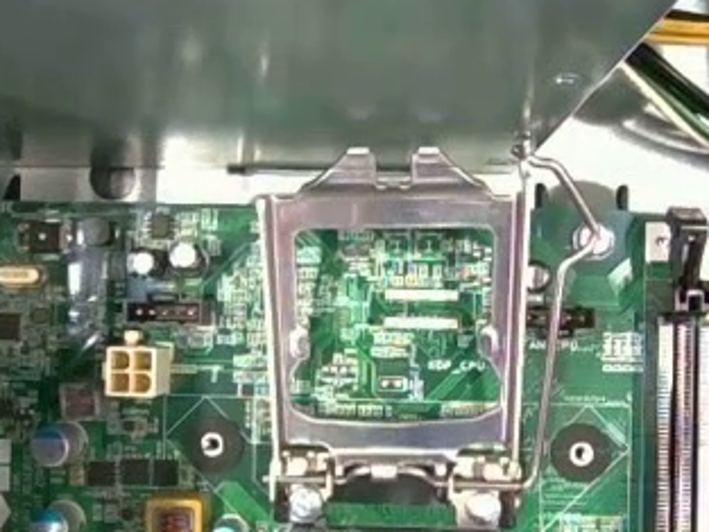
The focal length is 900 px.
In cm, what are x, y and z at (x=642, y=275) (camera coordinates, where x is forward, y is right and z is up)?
(18.3, 5.8, -0.2)

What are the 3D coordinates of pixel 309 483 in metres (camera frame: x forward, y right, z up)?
(0.179, -0.009, -0.044)

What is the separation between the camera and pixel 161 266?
0.185m

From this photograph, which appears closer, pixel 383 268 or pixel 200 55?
pixel 200 55

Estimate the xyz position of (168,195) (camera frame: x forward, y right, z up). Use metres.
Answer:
(0.192, -0.040, 0.015)

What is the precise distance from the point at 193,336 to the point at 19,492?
0.049 m

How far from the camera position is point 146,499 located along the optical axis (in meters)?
0.177

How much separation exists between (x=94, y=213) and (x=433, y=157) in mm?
76

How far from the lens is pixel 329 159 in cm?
18.2

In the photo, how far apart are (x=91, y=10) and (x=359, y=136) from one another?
70 mm

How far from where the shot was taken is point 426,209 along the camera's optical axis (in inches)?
6.34

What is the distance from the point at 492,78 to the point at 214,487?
4.15 inches

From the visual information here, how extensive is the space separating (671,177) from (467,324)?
0.055 m

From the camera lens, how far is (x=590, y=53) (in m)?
0.107

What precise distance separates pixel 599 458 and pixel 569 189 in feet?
0.182

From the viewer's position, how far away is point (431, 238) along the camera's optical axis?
18.0cm

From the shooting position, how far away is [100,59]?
11.4 cm

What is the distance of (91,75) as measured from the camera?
0.122 m

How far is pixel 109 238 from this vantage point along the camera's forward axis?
18.5cm

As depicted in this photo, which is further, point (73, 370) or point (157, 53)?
point (73, 370)
